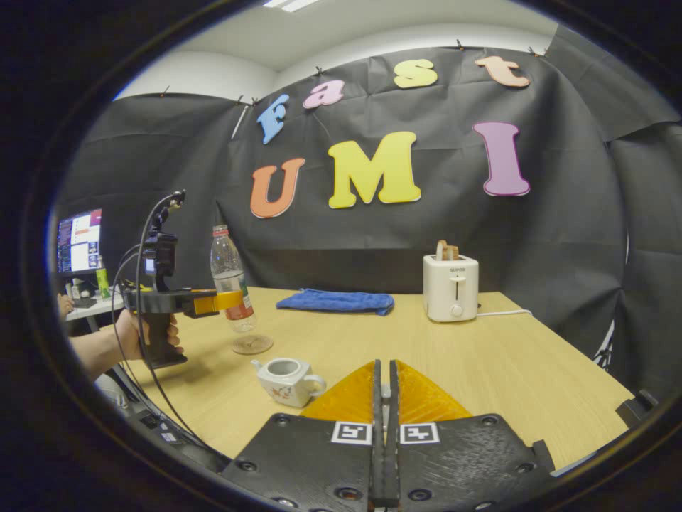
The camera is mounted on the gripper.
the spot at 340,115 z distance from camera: 33 inches.
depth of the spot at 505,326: 15 inches.
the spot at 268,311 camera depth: 26 inches.
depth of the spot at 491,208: 22 inches.
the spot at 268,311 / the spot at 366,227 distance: 18 inches.
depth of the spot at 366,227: 31 inches.
